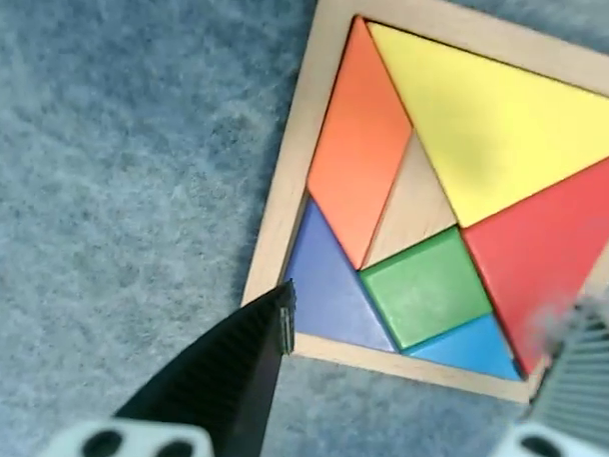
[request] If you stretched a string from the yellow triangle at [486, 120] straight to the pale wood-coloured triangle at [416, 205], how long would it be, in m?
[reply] 0.032
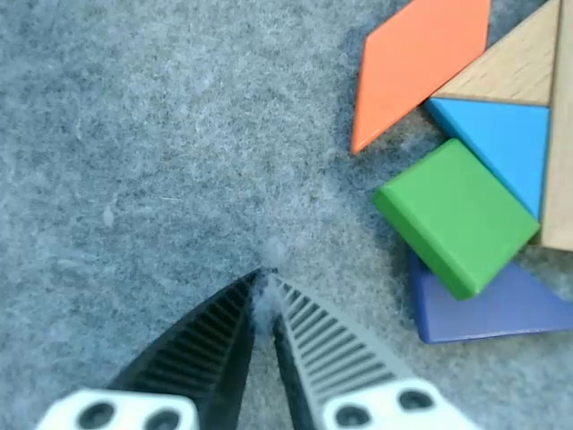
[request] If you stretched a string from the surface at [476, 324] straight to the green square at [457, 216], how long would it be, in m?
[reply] 0.032
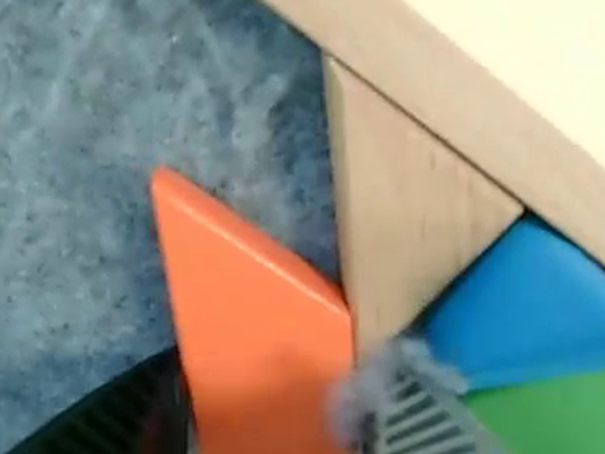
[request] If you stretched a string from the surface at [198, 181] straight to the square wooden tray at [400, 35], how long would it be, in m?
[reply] 0.034
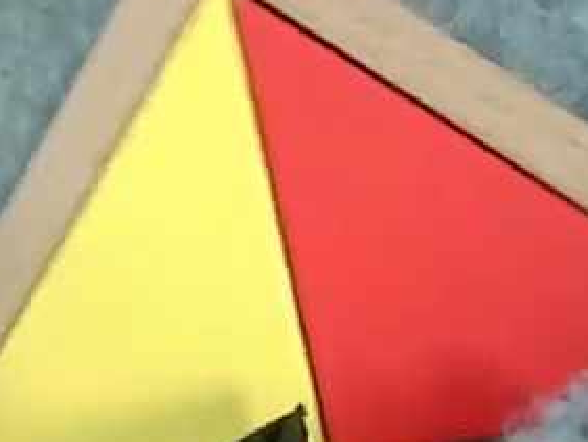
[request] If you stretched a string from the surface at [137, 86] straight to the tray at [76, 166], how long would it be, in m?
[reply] 0.015
